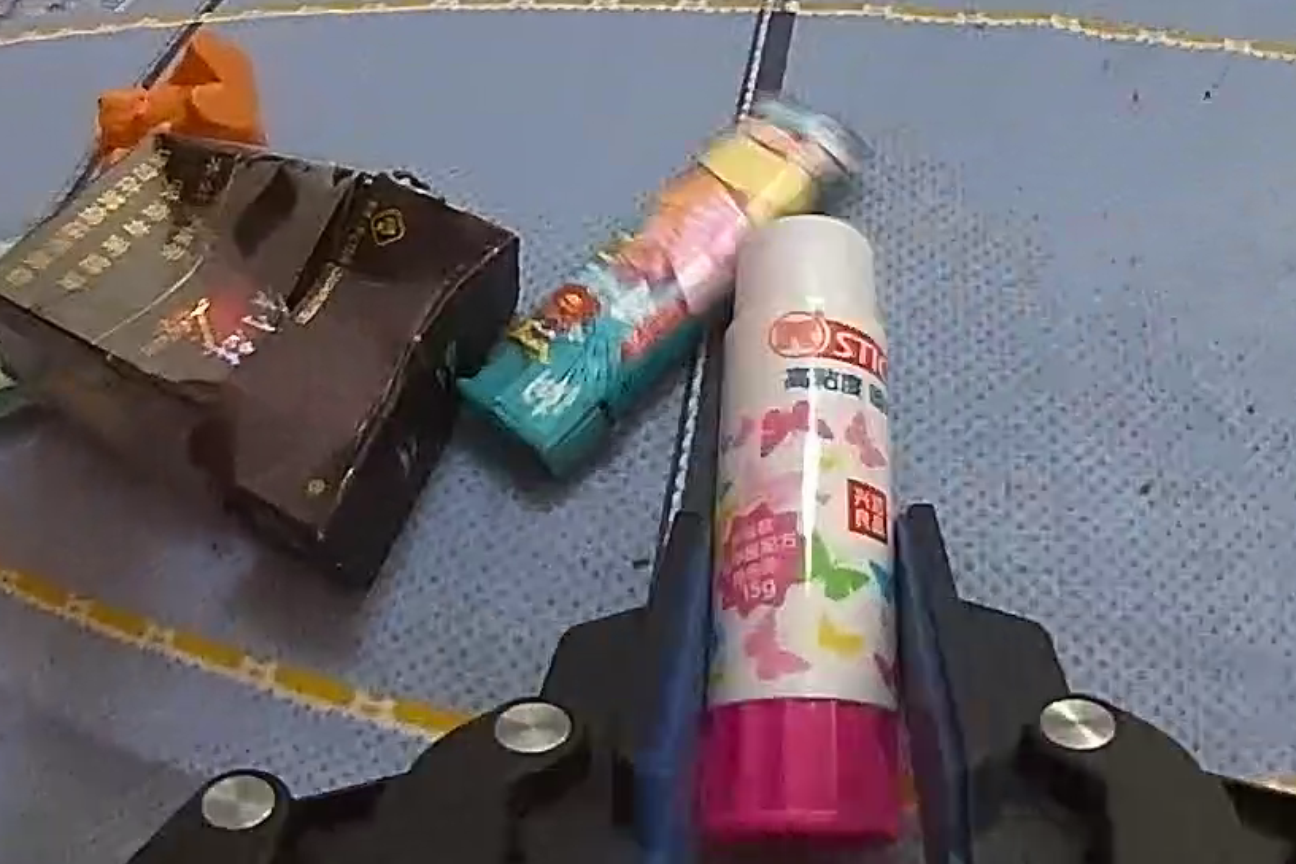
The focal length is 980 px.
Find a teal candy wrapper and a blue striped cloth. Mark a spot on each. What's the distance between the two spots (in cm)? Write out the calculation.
Teal candy wrapper: at (653, 280), depth ≈ 15.1 cm
Blue striped cloth: at (1209, 232), depth ≈ 16.8 cm
Gap across the image ≈ 9.9 cm
Depth gap = 16.8 - 15.1 = 1.7 cm
Distance = √(gap across the image² + depth gap²) = √(9.9² + 1.7²) = 10.0 cm
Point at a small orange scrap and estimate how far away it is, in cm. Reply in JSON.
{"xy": [192, 97], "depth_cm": 17.2}
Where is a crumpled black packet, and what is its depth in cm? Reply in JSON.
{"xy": [256, 335], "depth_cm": 13.0}
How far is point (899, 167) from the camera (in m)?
0.180
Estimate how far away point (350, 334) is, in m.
0.131
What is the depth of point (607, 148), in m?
0.187
